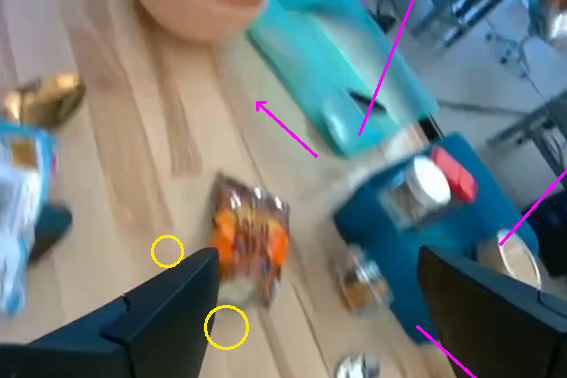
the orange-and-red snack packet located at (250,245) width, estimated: 0.071 m.
